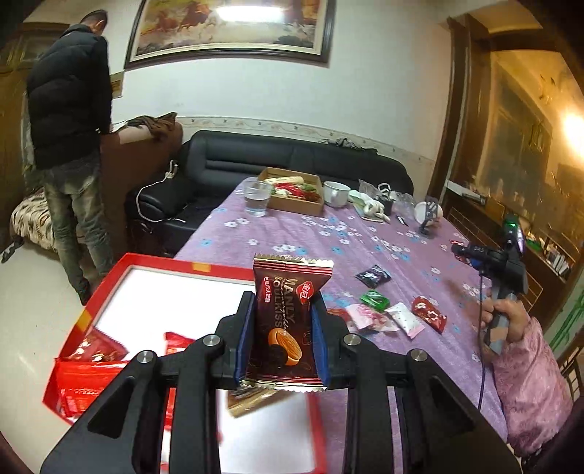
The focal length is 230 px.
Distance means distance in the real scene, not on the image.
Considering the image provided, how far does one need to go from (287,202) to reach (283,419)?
0.51m

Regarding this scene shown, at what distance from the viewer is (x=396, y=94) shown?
145.9cm

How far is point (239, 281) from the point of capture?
315 mm

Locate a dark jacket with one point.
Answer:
(69, 109)

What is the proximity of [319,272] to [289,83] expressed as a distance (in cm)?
187.0

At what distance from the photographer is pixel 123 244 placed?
1.18m

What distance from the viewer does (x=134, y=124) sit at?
1054 mm

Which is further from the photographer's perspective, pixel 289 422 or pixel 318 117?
pixel 318 117

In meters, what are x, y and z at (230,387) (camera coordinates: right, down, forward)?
(-0.017, 0.050, 0.064)

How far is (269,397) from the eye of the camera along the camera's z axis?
0.18m

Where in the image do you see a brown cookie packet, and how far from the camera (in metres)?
[288, 317], 0.105 metres

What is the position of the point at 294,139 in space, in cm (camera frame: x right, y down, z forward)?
(10.8, -77.4, 163.2)

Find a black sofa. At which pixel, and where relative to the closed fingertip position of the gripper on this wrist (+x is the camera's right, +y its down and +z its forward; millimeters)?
[292,160], offset (85, -600, 1425)

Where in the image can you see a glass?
(257, 197)

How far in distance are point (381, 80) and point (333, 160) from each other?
35.89 inches

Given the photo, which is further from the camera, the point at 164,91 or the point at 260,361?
the point at 164,91

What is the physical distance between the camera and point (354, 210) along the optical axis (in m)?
0.69

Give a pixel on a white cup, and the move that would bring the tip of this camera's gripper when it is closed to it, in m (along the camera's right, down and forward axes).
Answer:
[338, 193], offset (0.171, -0.171, 0.519)

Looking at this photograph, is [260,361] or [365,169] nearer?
[260,361]

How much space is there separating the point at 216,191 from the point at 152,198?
1.634 ft

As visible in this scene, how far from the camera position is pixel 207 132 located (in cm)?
157.3

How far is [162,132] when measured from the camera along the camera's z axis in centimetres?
121.6
